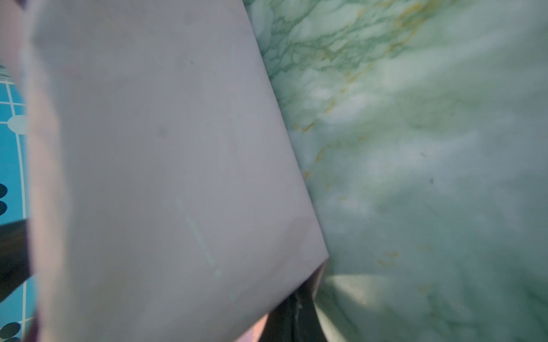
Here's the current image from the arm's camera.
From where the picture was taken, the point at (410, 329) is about 6.2cm away.
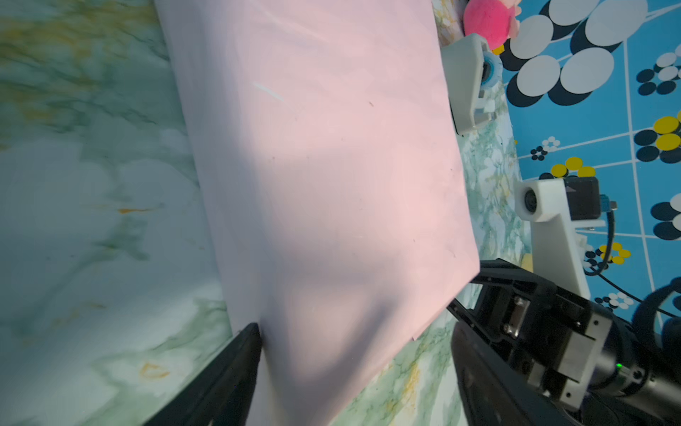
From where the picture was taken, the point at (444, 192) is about 14.9cm away.
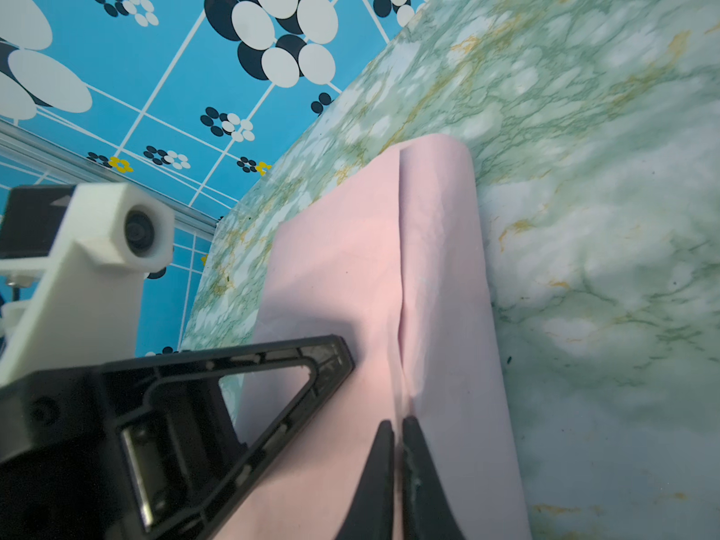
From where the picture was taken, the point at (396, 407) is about 10.6cm away.
